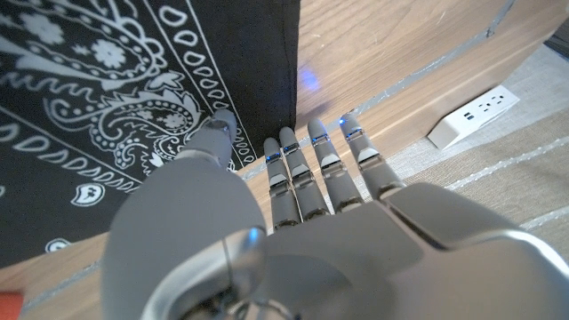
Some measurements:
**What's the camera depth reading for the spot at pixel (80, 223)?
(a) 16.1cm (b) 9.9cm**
(a)

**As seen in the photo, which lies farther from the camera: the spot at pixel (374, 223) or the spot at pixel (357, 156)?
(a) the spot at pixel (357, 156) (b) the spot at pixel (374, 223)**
(a)

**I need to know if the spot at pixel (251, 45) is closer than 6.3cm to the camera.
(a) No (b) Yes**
(a)

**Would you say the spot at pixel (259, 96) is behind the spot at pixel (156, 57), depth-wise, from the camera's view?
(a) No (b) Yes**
(b)

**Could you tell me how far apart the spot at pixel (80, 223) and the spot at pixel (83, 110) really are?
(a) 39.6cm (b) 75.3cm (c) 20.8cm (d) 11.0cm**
(d)

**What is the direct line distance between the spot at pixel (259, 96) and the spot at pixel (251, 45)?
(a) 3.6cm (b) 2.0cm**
(a)

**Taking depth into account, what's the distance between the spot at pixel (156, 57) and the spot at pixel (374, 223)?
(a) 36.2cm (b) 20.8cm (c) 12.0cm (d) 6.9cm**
(c)

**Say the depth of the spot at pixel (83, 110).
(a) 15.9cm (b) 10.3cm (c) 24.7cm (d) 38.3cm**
(b)

